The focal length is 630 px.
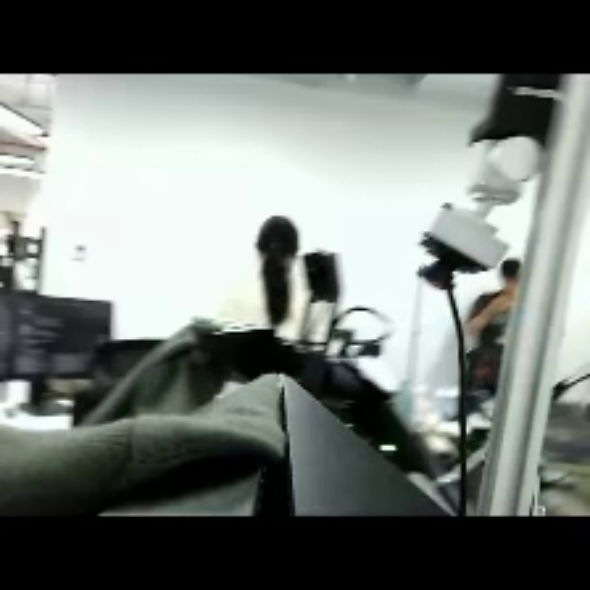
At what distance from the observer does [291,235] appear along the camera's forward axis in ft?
7.716

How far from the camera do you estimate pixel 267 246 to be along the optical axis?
7.646ft

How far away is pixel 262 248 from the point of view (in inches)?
92.27
